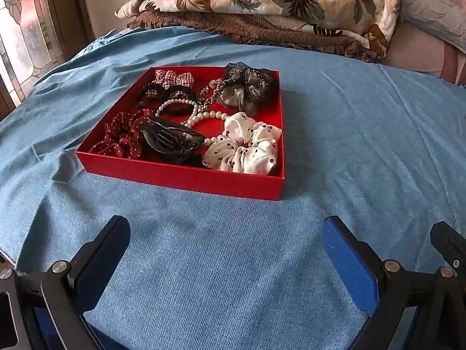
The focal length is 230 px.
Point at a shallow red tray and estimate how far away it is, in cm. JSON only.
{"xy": [147, 171], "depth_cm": 22.6}
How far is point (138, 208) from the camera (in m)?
0.216
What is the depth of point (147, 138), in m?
0.255
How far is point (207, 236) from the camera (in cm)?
19.5
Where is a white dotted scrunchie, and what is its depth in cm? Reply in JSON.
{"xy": [241, 138], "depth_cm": 25.0}
